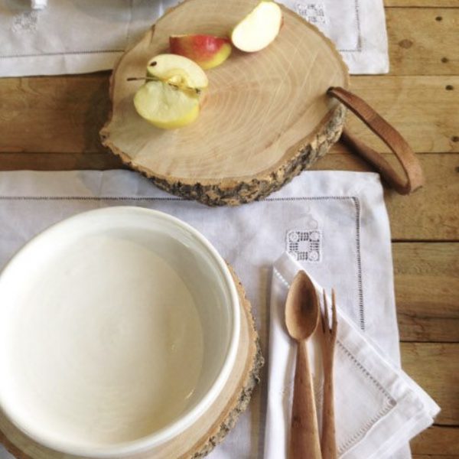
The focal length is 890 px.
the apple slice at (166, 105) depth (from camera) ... 34 in
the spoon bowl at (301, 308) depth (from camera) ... 33 in
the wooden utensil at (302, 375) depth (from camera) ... 32 in
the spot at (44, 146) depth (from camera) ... 39 in
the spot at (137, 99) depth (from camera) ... 34 in
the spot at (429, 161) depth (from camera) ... 37 in
